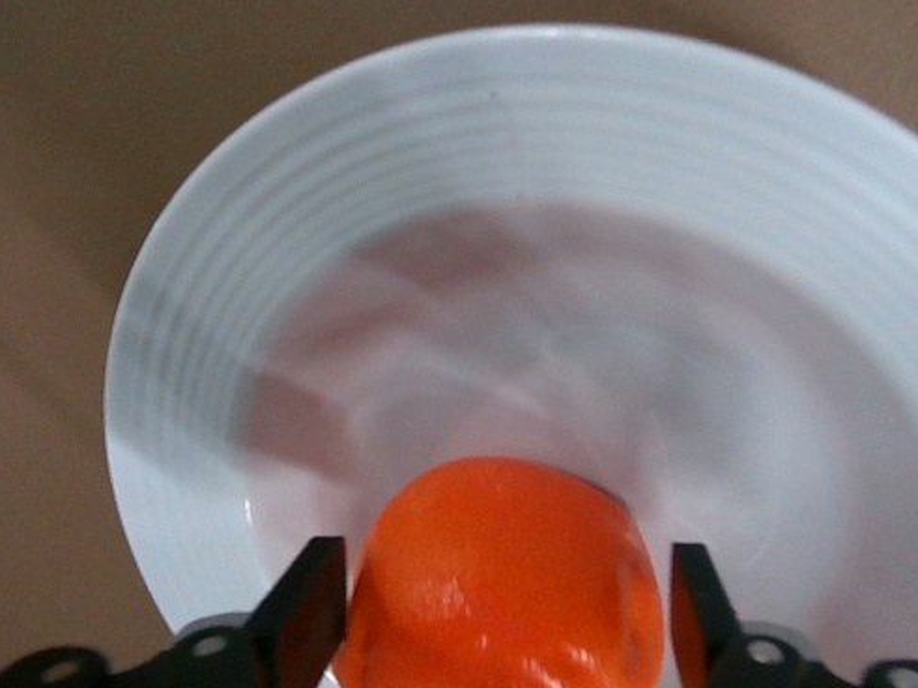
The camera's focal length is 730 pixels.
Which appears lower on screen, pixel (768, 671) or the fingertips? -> pixel (768, 671)
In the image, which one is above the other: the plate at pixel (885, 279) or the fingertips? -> the plate at pixel (885, 279)
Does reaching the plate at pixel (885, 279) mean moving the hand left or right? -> right
